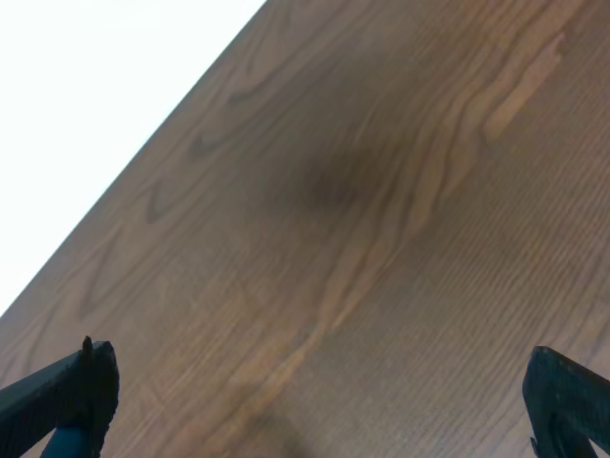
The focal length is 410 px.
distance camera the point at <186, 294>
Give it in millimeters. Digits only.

442

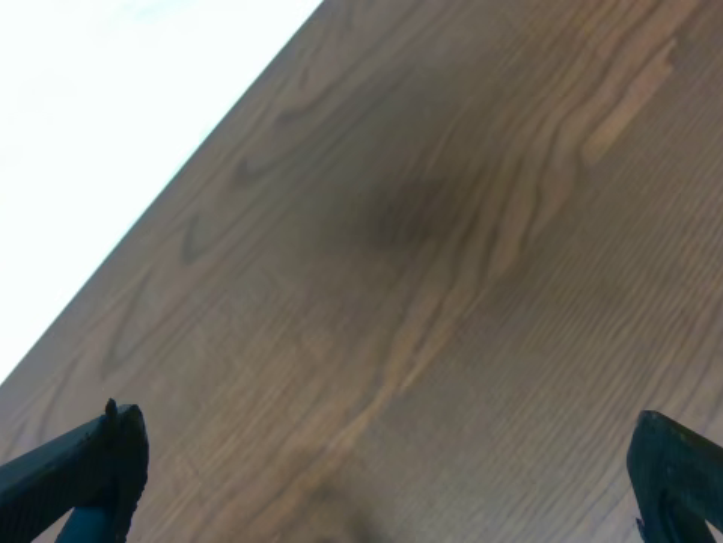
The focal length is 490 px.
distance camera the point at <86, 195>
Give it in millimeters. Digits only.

490

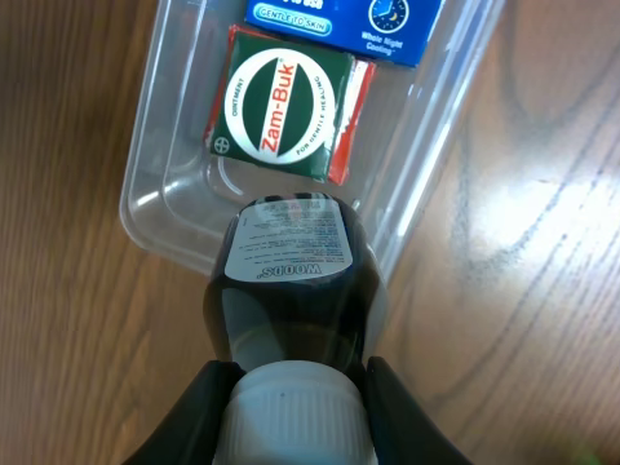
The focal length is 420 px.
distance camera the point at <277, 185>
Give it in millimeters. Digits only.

288

